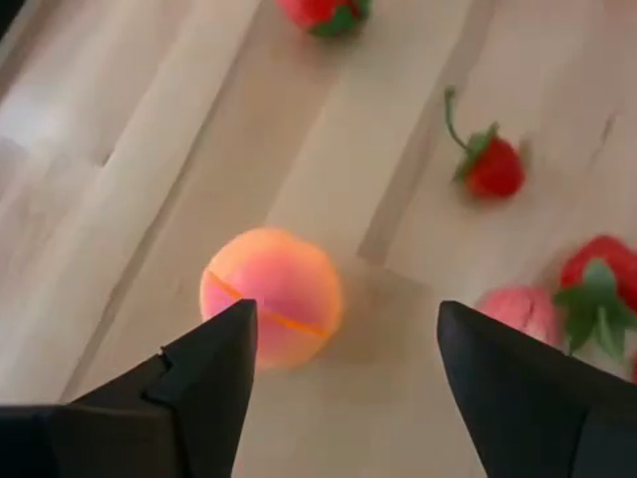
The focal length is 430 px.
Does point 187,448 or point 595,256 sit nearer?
point 187,448

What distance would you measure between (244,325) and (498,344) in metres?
0.050

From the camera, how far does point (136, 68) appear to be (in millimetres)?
232

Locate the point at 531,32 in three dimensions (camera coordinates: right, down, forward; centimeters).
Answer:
(10.1, -9.8, 20.5)

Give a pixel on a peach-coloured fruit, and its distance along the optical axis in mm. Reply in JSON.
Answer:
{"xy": [274, 295], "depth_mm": 150}

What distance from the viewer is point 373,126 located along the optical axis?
206 millimetres

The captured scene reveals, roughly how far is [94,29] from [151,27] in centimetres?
3.5

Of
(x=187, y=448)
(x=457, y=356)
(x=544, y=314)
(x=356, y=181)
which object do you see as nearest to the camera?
(x=187, y=448)

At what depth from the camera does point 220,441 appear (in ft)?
0.250

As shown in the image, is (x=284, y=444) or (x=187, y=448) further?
(x=284, y=444)

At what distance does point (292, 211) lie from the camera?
20.2 centimetres

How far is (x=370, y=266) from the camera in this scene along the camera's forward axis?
7.54 inches

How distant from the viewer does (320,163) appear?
0.674ft

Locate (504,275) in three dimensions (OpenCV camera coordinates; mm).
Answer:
(79, 15, 183)

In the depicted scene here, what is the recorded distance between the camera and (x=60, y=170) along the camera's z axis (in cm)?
22.5

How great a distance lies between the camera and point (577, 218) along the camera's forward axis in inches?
7.24

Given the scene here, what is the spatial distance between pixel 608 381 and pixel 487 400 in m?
0.023

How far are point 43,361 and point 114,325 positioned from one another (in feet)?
0.131
